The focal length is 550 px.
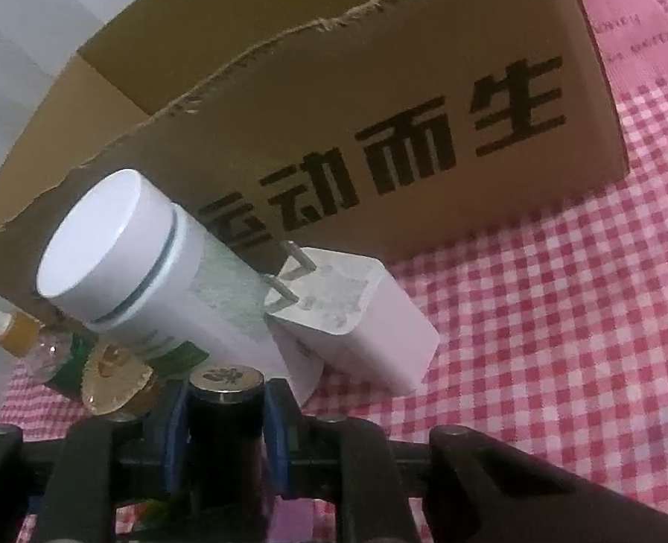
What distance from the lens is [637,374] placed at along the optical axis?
149 millimetres

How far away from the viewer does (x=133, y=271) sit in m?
0.16

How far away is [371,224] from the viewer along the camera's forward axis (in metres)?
0.23

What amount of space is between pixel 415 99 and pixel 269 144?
0.180ft

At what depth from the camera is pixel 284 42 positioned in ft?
0.53

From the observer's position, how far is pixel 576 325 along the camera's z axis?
0.17 meters

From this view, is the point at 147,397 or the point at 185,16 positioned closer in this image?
the point at 147,397

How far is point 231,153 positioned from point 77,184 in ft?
0.22

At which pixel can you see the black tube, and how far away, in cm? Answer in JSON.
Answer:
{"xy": [227, 408], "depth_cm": 11.1}

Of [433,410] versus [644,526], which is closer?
[644,526]

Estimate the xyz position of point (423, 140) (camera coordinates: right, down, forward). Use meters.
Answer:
(0.033, -0.047, 0.197)

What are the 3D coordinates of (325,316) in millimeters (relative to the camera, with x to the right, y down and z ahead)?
(-3, 14, 174)

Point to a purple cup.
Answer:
(290, 520)

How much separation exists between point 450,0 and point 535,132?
2.49 inches

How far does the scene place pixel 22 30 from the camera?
123.5 centimetres

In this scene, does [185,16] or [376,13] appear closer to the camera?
[376,13]

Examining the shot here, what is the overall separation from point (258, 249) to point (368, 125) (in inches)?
3.19

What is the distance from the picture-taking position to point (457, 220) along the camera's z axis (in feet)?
0.73

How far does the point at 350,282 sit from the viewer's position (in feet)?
0.57
